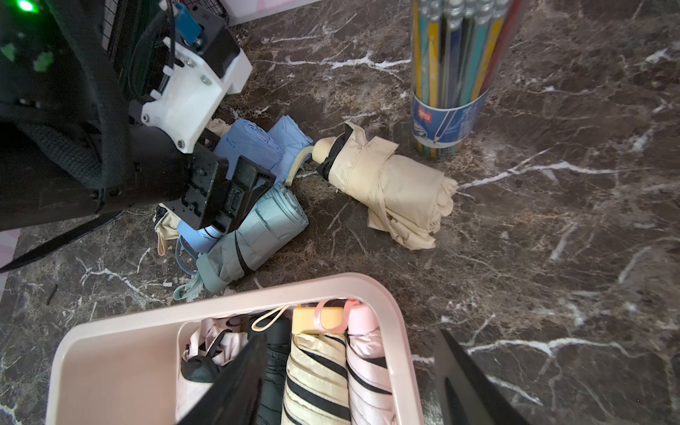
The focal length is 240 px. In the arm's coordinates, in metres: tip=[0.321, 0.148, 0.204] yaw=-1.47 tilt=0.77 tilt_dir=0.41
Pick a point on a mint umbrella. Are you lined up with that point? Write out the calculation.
Mint umbrella: pixel (257, 232)
Where the gripper would land if lowered vertically: (390, 306)
Offset right in the image ~ -0.154 m
Offset up in the image ~ 0.079 m
Image right, in the arm's axes = (cos(yaw), sin(yaw)) = (cos(-1.47), sin(-1.47)) = (0.101, -0.995)
Image up, in the arm's axes = (-sin(yaw), cos(yaw)) = (0.995, 0.101)
Move = offset right * image right + offset up * image up = -0.154 * (0.101, -0.995) + 0.079 * (0.995, 0.101) = (0.063, 0.161) m
Goal = tip + move = (0.321, 0.148) + (0.063, 0.161) = (0.384, 0.309) m
Distance to move = sqrt(0.063**2 + 0.161**2) = 0.173 m
Lined up (within 0.02 m)? 0.173 >= 0.02, so no
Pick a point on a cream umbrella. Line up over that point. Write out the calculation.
Cream umbrella: pixel (390, 183)
Where the gripper would land if lowered vertically: (390, 306)
Offset right in the image ~ 0.011 m
Offset up in the image ~ 0.116 m
Image right, in the arm's axes = (cos(yaw), sin(yaw)) = (cos(-1.47), sin(-1.47)) = (0.101, -0.995)
Image up, in the arm's axes = (-sin(yaw), cos(yaw)) = (0.995, 0.101)
Move = offset right * image right + offset up * image up = 0.011 * (0.101, -0.995) + 0.116 * (0.995, 0.101) = (0.117, 0.001) m
Goal = tip + move = (0.321, 0.148) + (0.117, 0.001) = (0.438, 0.149) m
Distance to move = sqrt(0.117**2 + 0.001**2) = 0.117 m
Already lined up (within 0.02 m)? 0.117 >= 0.02, so no
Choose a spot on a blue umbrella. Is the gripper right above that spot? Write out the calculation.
Blue umbrella: pixel (254, 141)
Where the gripper would land if lowered vertically: (390, 306)
Offset right in the image ~ -0.138 m
Offset up in the image ~ 0.169 m
Image right, in the arm's axes = (cos(yaw), sin(yaw)) = (cos(-1.47), sin(-1.47)) = (0.101, -0.995)
Image up, in the arm's axes = (-sin(yaw), cos(yaw)) = (0.995, 0.101)
Move = offset right * image right + offset up * image up = -0.138 * (0.101, -0.995) + 0.169 * (0.995, 0.101) = (0.154, 0.154) m
Goal = tip + move = (0.321, 0.148) + (0.154, 0.154) = (0.475, 0.302) m
Distance to move = sqrt(0.154**2 + 0.154**2) = 0.218 m
Lined up (within 0.02 m)? 0.218 >= 0.02, so no
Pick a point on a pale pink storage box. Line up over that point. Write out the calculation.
Pale pink storage box: pixel (229, 301)
Where the gripper would land if lowered vertically: (390, 306)
Offset right in the image ~ -0.098 m
Offset up in the image ~ 0.012 m
Image right, in the arm's axes = (cos(yaw), sin(yaw)) = (cos(-1.47), sin(-1.47)) = (0.101, -0.995)
Image up, in the arm's axes = (-sin(yaw), cos(yaw)) = (0.995, 0.101)
Move = offset right * image right + offset up * image up = -0.098 * (0.101, -0.995) + 0.012 * (0.995, 0.101) = (0.002, 0.099) m
Goal = tip + move = (0.321, 0.148) + (0.002, 0.099) = (0.323, 0.247) m
Distance to move = sqrt(0.002**2 + 0.099**2) = 0.099 m
Already lined up (within 0.02 m)? 0.099 >= 0.02, so no
